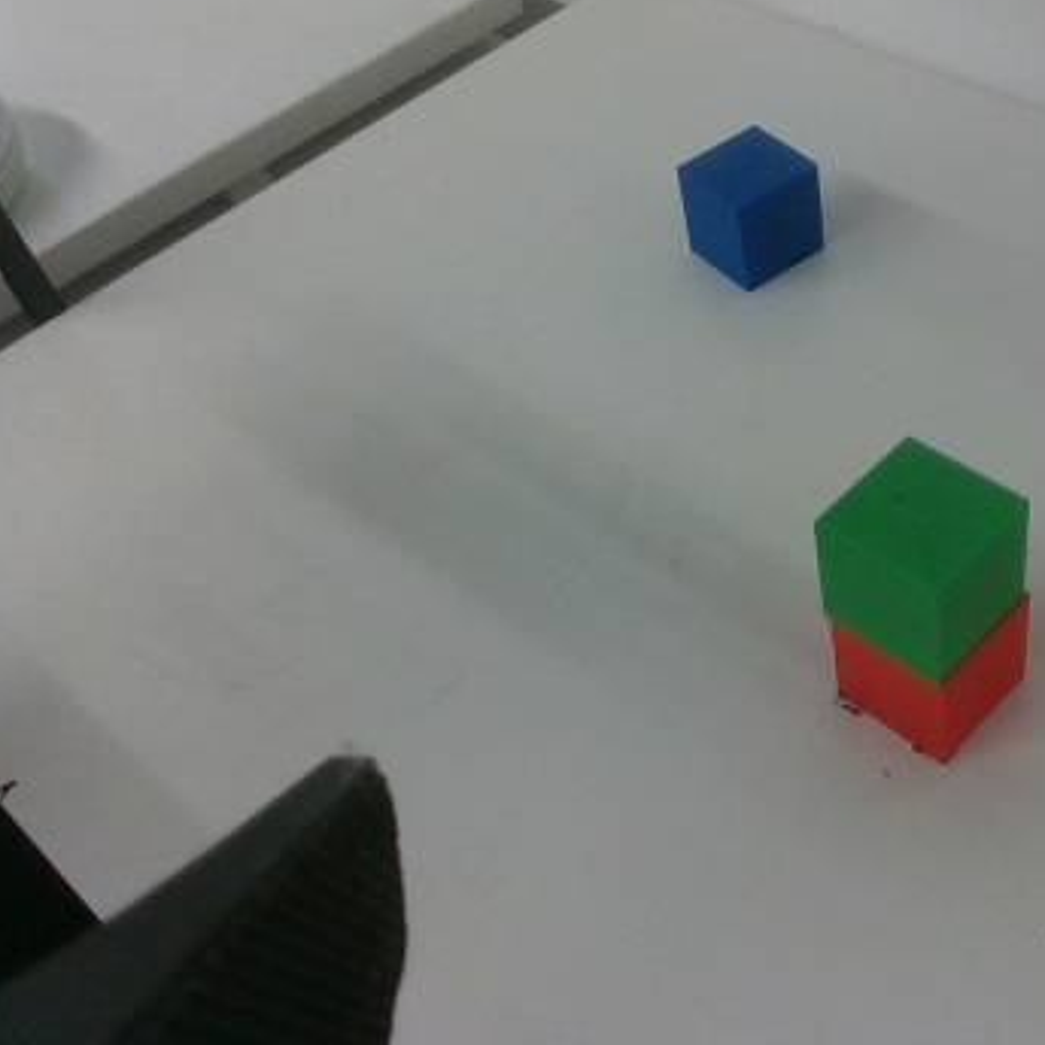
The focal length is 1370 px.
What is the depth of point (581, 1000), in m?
0.449
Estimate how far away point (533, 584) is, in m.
0.572
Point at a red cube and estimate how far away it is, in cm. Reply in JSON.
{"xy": [940, 681], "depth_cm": 45.5}
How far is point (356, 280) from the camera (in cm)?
72.4
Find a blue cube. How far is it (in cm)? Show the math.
Location: (748, 202)
Opposite edges: (690, 240), (819, 172)
Size in pixels = sqrt((819 - 690)**2 + (240 - 172)**2) = 146 px
Actual size ~ 7.4 cm
Depth = focal length * actual size / size in pixels = 1370 * 7.4 / 146 = 69.4 cm
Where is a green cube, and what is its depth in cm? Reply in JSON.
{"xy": [921, 545], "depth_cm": 43.1}
